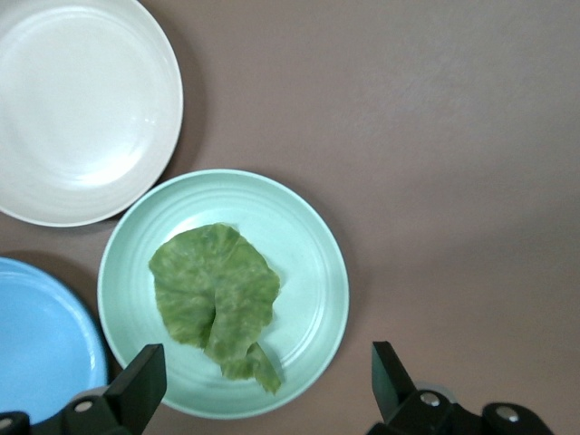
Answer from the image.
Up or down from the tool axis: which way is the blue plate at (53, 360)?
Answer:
down
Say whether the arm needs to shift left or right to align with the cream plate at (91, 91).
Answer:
left
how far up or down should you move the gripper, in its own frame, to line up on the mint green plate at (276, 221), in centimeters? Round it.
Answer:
up 4 cm
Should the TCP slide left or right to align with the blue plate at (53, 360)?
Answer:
left
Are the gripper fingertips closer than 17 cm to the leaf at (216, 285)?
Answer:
yes
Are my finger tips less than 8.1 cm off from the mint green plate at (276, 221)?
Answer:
no
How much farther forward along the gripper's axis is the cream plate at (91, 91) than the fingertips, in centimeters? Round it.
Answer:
15 cm
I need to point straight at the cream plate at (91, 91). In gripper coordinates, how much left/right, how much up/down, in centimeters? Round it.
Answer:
left 16 cm and up 15 cm
